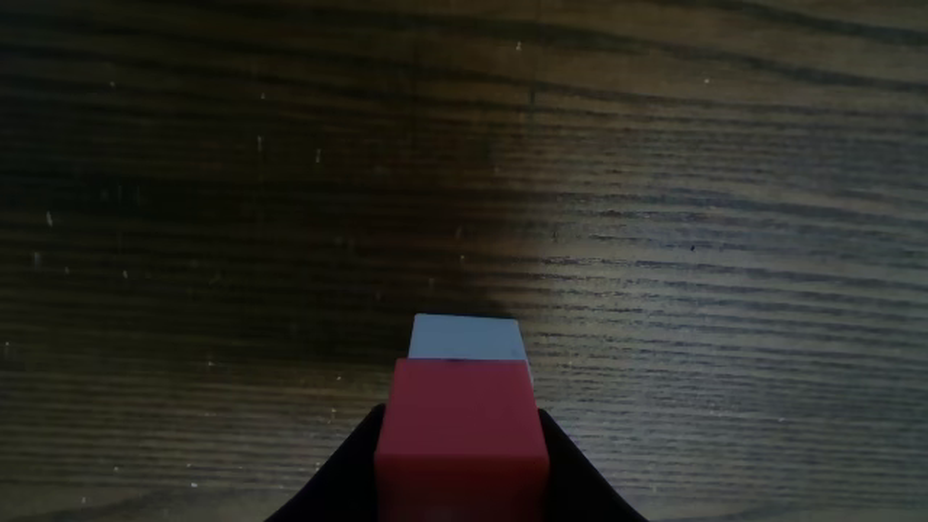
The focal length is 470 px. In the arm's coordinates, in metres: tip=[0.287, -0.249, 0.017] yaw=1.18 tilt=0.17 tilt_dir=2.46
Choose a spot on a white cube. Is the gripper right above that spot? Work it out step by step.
White cube: at (467, 338)
Going straight down, the gripper lands at: (453, 368)
Offset right in the image ≈ 0.002 m
Offset up in the image ≈ 0.016 m
Image right, in the arm's axes = (cos(yaw), sin(yaw)) = (cos(1.18), sin(1.18)) = (0.381, 0.925)
Image up, in the arm's axes = (-sin(yaw), cos(yaw)) = (-0.925, 0.381)
Move = offset right · image right + offset up · image up = 0.002 · (0.381, 0.925) + 0.016 · (-0.925, 0.381) = (-0.014, 0.008) m
Goal = tip + move = (0.287, -0.249) + (-0.014, 0.008) = (0.273, -0.241) m
Length of the move = √((-0.014)² + 0.008²) = 0.016 m
Lined up (within 0.02 m)? 0.016 < 0.02, so yes
